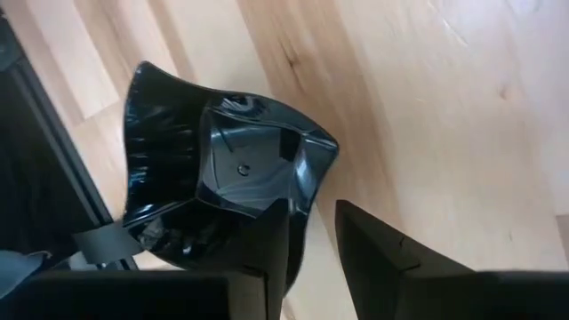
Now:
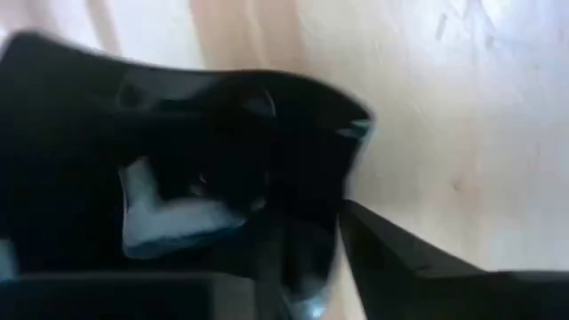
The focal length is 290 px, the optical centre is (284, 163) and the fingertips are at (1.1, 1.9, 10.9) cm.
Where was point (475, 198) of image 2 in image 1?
[525, 103]
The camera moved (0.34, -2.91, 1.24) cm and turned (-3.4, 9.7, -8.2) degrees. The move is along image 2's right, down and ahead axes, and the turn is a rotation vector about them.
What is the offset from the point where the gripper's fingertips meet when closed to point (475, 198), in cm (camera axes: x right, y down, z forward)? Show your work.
In image 1: (525, 103)
Lens distortion: small
Corrected for the turn = (525, 103) rotated by (3.4, -9.7, 8.2) degrees = (460, 121)
Shift in y = 121 - 198 = -77 px
Pixels from centre = 121 - 163 = -42 px
Depth = (focal length * move down - pixels from centre * move ahead) / shift = (290 * (-2.91) - (-42) * 1.24) / (-77) = (-843.9 - (-52.08)) / (-77) = -791.82 / (-77) = 10.3 cm
Right of the camera = (x - centre x) * depth / focal length = (475 - 284) * 10.3 / 290 = 6.8 cm
Down from the camera = (y - centre y) * depth / focal length = (198 - 163) * 10.3 / 290 = 1.2 cm
Offset = (right, down, depth) - fingertips = (6.8, 1.2, 10.3) - (1.1, 1.9, 10.9) = (5.7, -0.7, -0.6) cm
Is that point where the fingertips would close? no
